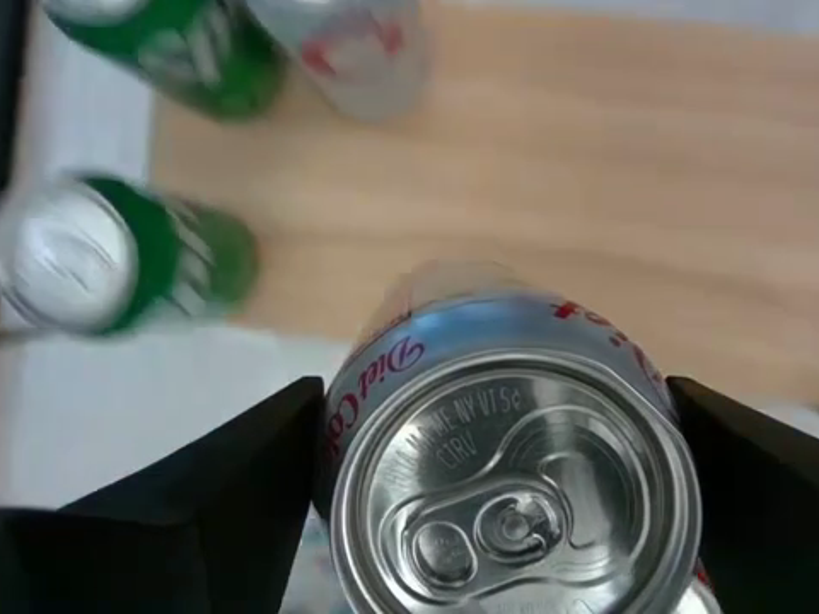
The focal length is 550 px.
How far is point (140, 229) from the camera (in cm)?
20.6
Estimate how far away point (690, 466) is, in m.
0.079
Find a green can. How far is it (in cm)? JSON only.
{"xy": [110, 256], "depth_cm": 20.0}
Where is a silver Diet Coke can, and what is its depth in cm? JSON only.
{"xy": [507, 497], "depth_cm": 8.0}
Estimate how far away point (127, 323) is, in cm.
21.2
